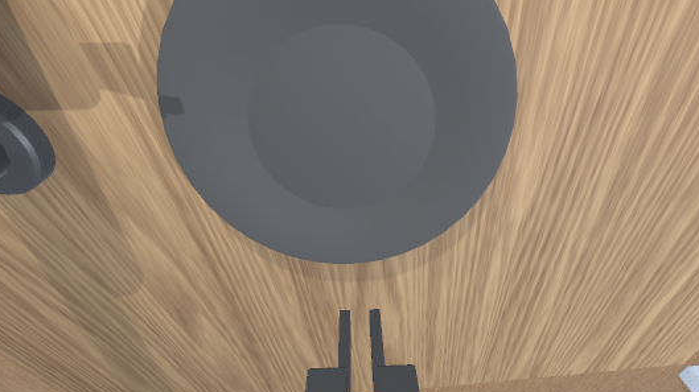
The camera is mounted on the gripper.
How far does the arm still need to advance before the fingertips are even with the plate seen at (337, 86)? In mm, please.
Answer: 175
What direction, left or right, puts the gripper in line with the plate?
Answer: left
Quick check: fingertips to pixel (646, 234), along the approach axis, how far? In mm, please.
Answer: 183
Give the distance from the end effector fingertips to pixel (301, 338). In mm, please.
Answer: 354
